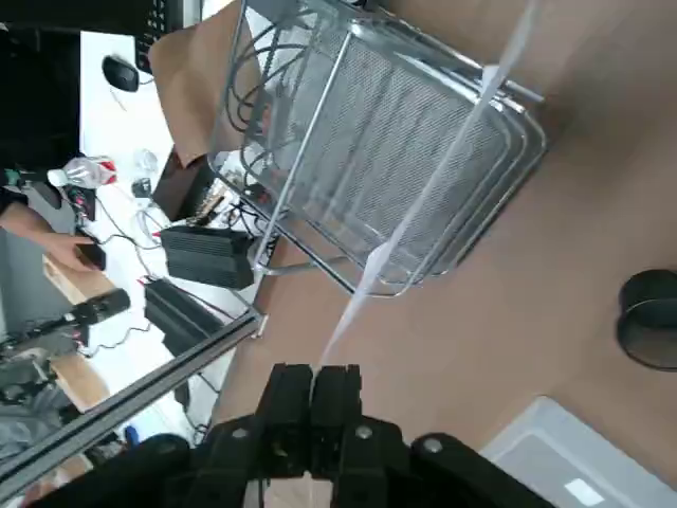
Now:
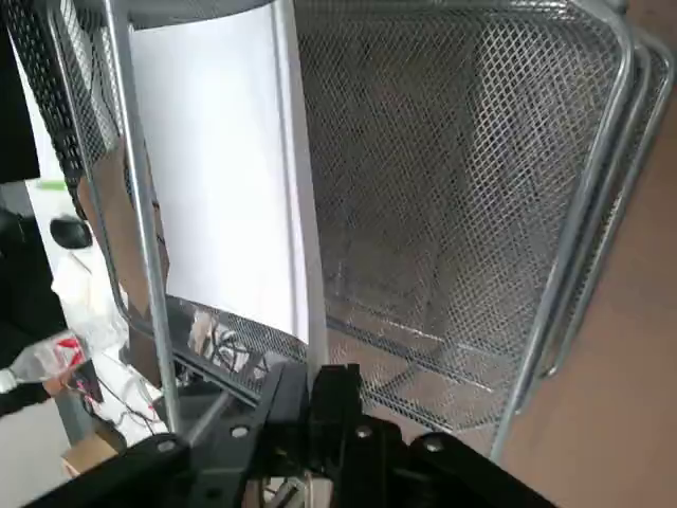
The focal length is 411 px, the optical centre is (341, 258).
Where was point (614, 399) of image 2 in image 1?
[468, 299]
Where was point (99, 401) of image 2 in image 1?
[92, 220]
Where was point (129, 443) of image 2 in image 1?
[110, 261]
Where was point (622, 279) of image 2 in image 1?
[495, 238]
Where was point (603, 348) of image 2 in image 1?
[473, 271]
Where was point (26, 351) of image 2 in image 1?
[75, 160]
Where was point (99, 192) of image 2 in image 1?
[228, 86]
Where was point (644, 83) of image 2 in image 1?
[522, 151]
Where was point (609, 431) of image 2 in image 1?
[460, 315]
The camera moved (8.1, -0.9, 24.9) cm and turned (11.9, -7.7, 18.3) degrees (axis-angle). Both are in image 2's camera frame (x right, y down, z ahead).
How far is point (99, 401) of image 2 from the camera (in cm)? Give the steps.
Match in image 1: (92, 220)
Lens distortion: small
Corrected for the turn = (92, 220) rotated by (-11.9, 7.7, -18.3) degrees = (171, 372)
Shift in x = 171 - 99 = 72 px
Pixels from centre = 171 - 341 = -170 px
Depth = (focal length · move right - pixels from centre · move ahead) / shift = (411 · 8.1 - (-170) · 24.9) / 72 = (3329.1 - (-4233)) / 72 = 7562.1 / 72 = 105.0 cm
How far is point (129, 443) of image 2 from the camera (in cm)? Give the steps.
Match in image 1: (110, 261)
Lens distortion: small
Corrected for the turn = (110, 261) rotated by (-11.9, 7.7, -18.3) degrees = (195, 407)
Shift in x = 195 - 129 = 66 px
Pixels from centre = 195 - 341 = -146 px
Depth = (focal length · move right - pixels from centre · move ahead) / shift = (411 · 8.1 - (-146) · 24.9) / 66 = (3329.1 - (-3635.4)) / 66 = 6964.5 / 66 = 105.5 cm
